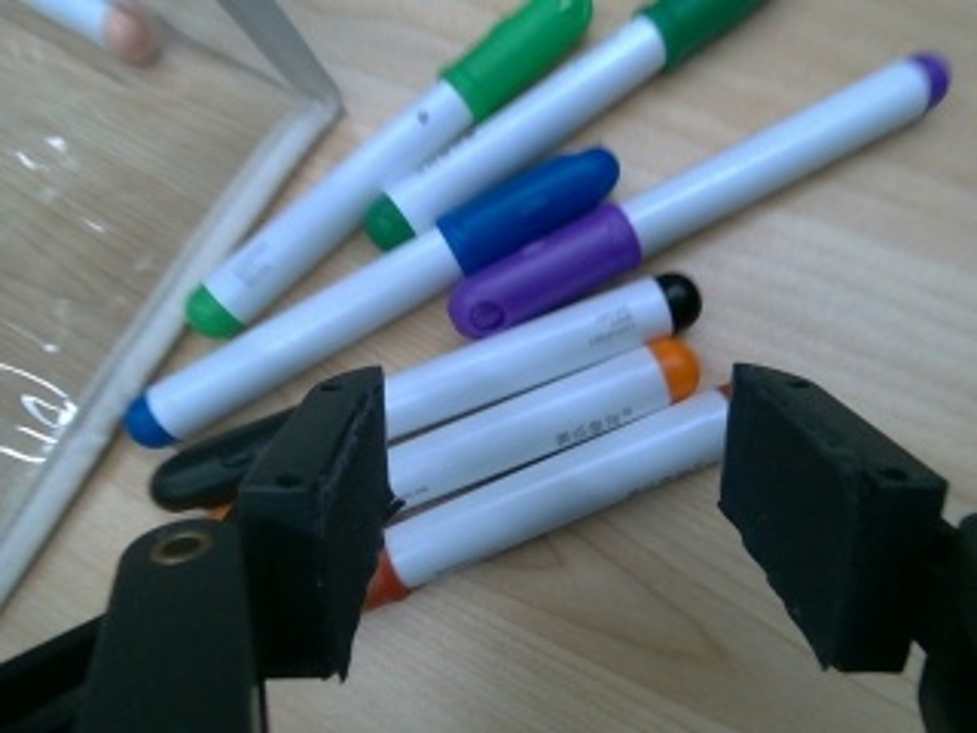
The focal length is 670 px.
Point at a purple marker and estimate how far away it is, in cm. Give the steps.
Location: (606, 242)
Edges: (457, 320), (947, 65)
Size in the image = √((947 - 457)² + (320 - 65)²) = 552 px
Physical size ≈ 13.4 cm
Distance from the camera = focal length × physical size / size in the image = 670 × 13.4 / 552 = 16.3 cm
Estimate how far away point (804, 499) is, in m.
0.079
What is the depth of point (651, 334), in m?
0.152
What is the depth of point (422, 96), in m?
0.172
